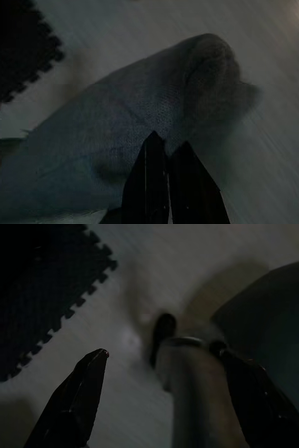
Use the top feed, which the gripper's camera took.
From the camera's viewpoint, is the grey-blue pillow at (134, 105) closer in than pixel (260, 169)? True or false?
True.
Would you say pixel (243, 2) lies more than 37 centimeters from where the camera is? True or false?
True.
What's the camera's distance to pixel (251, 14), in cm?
58.4 centimeters.
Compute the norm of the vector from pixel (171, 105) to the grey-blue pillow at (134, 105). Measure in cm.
2.4 centimeters.
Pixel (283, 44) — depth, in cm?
56.1 centimeters.
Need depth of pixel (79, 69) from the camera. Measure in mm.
659 millimeters.
